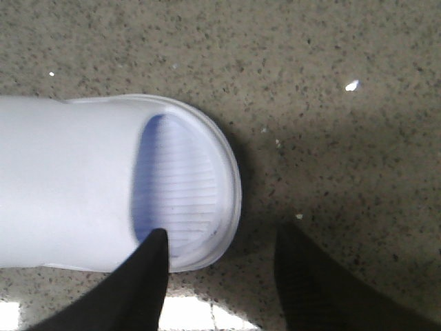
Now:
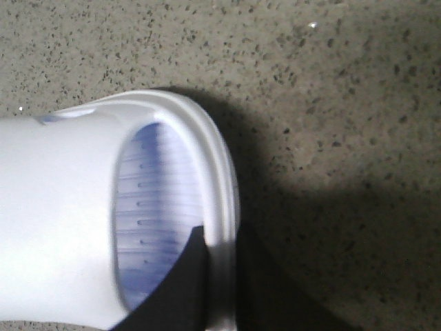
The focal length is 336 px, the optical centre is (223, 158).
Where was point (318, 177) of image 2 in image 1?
[252, 150]
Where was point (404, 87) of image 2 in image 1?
[301, 96]
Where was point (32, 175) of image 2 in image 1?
[40, 135]
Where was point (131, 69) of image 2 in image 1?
[107, 78]
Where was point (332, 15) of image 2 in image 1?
[259, 54]
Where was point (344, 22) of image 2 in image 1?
[266, 58]
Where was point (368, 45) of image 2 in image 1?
[280, 72]
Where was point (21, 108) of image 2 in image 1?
out of view
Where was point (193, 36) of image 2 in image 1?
[163, 58]
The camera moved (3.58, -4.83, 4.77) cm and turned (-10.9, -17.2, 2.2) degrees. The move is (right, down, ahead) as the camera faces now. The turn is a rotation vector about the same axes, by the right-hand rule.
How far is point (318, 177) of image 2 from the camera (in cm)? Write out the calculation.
Same point in image 1: (252, 150)
Lens distortion: small
Without the rotation = (252, 150) rotated by (10.9, 17.2, -2.2) degrees = (360, 78)
Shift in y = 78 - 177 = -99 px
Pixels from centre = 78 - 158 = -80 px
Depth = (focal length · move down - pixels from centre · move ahead) / shift = (336 · (-4.83) - (-80) · 4.77) / (-99) = (-1622.88 - (-381.6)) / (-99) = -1241.28 / (-99) = 12.5 cm
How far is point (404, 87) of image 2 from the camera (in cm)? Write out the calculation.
Same point in image 1: (301, 96)
Lens distortion: small
Without the rotation = (301, 96) rotated by (10.9, 17.2, -2.2) degrees = (424, 7)
Shift in y = 7 - 87 = -80 px
Pixels from centre = 7 - 158 = -151 px
Depth = (focal length · move down - pixels from centre · move ahead) / shift = (336 · (-4.83) - (-151) · 4.77) / (-80) = (-1622.88 - (-720.27)) / (-80) = -902.61 / (-80) = 11.3 cm
